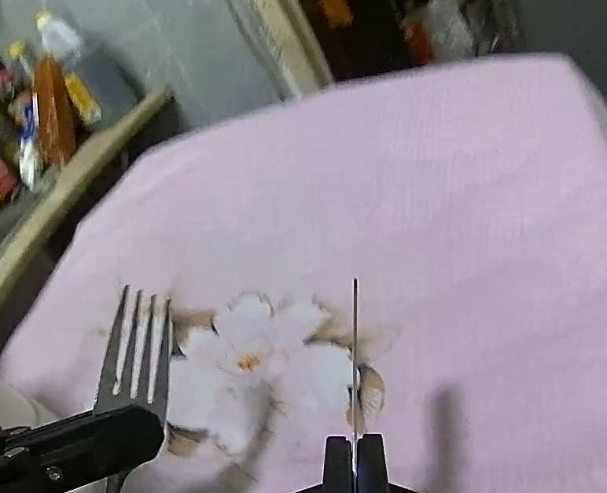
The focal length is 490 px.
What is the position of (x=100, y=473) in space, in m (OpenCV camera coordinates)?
(-0.060, 0.062, 0.119)

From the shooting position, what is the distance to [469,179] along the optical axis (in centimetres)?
26.5

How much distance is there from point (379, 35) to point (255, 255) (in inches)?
50.56

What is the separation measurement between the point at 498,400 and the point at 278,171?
0.801 ft

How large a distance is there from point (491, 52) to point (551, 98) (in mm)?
1382

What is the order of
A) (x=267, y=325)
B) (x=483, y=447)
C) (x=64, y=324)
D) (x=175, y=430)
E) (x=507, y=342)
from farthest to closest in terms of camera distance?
1. (x=64, y=324)
2. (x=267, y=325)
3. (x=175, y=430)
4. (x=507, y=342)
5. (x=483, y=447)

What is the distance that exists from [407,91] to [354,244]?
0.179m

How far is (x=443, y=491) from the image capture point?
5.57 inches

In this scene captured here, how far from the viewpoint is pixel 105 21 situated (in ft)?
2.406

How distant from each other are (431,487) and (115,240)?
331 millimetres

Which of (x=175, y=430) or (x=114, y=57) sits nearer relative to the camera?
(x=175, y=430)

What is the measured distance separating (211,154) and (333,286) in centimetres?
23.8

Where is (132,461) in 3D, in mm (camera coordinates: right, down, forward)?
(-53, 62, 128)

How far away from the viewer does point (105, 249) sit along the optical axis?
388 millimetres

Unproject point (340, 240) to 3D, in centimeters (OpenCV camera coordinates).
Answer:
(2.1, -0.4, 27.0)

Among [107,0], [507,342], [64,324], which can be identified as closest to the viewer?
[507,342]

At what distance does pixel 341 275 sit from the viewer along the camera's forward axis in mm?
249

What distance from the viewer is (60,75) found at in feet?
2.340

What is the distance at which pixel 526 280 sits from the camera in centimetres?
19.7

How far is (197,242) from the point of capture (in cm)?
33.3

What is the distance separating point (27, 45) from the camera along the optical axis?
786 mm

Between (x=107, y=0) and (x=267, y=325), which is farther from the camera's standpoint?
(x=107, y=0)
